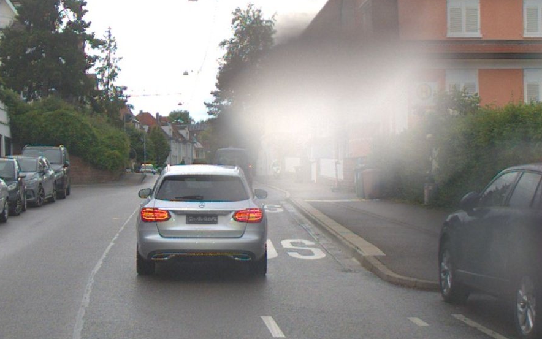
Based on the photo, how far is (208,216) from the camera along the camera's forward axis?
12262 millimetres

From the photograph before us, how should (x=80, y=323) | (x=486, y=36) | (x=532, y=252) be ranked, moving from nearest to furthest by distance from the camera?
(x=532, y=252) < (x=80, y=323) < (x=486, y=36)

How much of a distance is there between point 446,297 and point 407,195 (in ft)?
64.8

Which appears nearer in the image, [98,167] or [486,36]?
[486,36]

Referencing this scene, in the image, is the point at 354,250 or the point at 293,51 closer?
the point at 354,250

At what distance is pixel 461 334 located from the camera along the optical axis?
9031 mm

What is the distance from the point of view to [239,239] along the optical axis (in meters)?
12.3

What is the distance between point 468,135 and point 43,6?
41.8 metres

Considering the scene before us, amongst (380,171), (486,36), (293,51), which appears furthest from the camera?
(293,51)

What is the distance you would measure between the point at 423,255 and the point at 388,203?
13.8 m

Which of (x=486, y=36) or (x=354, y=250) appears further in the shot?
(x=486, y=36)

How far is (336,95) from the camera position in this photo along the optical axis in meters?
57.4

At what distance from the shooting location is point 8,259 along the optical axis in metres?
15.5

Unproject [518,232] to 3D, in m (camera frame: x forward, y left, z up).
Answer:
(8.70, -2.15, -0.51)

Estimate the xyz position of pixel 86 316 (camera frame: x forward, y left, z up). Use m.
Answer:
(9.40, 1.76, -1.34)

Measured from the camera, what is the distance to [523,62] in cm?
4313

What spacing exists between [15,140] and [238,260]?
43111mm

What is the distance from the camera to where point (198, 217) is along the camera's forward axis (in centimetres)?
1229

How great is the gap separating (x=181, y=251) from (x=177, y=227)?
0.29 meters

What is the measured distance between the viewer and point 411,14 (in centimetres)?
4271

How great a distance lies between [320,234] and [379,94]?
25129mm

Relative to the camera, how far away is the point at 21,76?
58207mm

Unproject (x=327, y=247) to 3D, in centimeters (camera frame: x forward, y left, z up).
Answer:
(1794, -101, -134)
